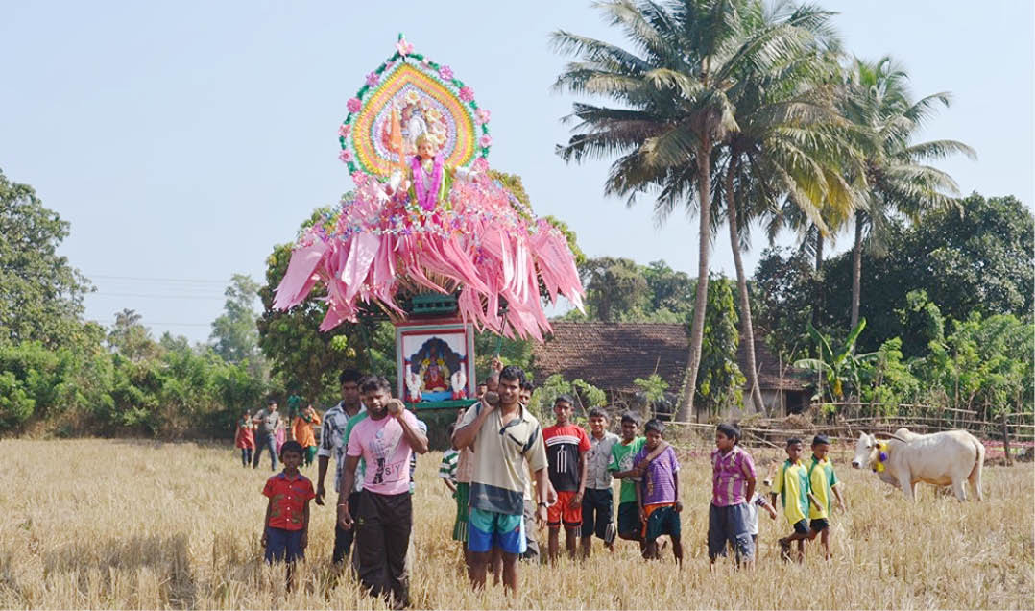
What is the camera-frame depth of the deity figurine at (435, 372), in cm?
817.2
